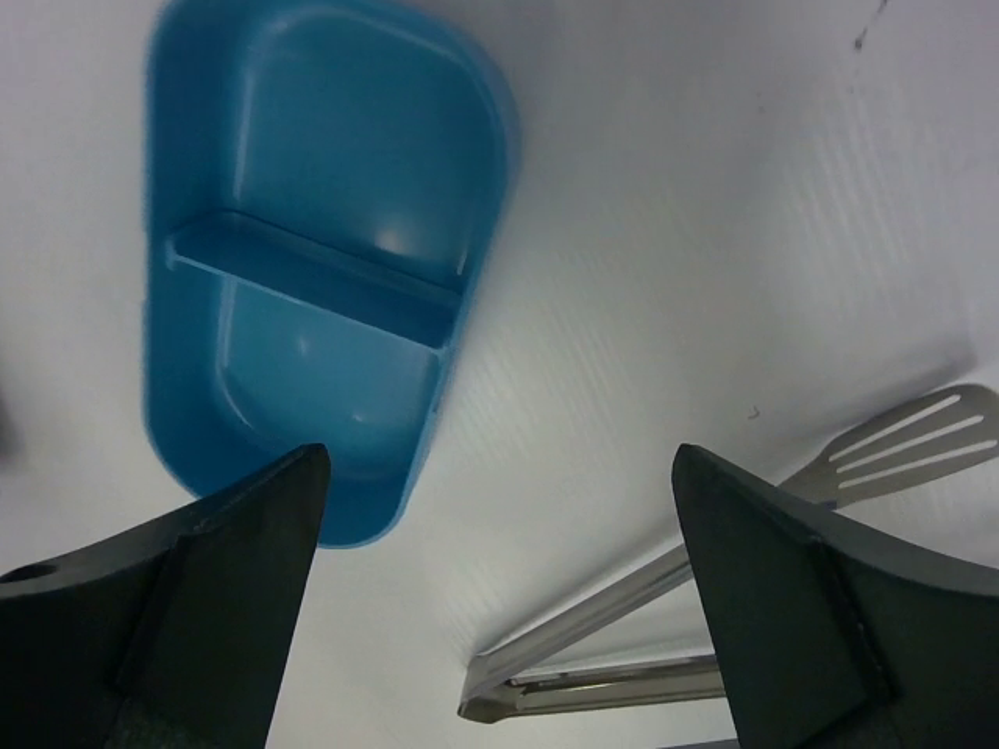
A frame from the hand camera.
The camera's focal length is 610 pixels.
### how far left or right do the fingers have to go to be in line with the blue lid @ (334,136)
left: 0.055 m

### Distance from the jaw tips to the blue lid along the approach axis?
roughly 0.111 m

